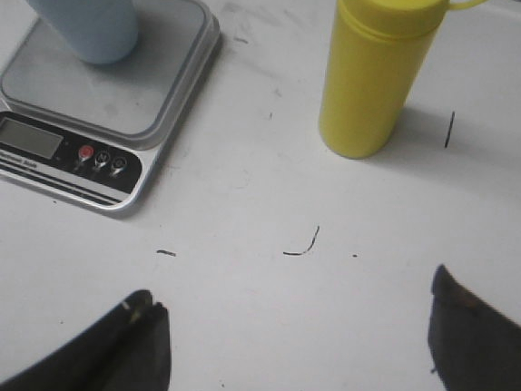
- Where do I need to move, side to side and up and down, to be pointing at the bottle seen at (x=384, y=28)?
- The move is 4.8 centimetres to the right and 7.1 centimetres up.
- Compared with the jaws, is the scale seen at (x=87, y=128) on the left or the right?
- Should be left.
- Sideways, where's the cup seen at (x=95, y=21) compared to the fingertips?
- Roughly 13.9 centimetres to the left.
- Where is the cup seen at (x=95, y=21) vertically relative to where my hand is pointing, in the wrist camera image?
- Estimate: 7.5 centimetres up.
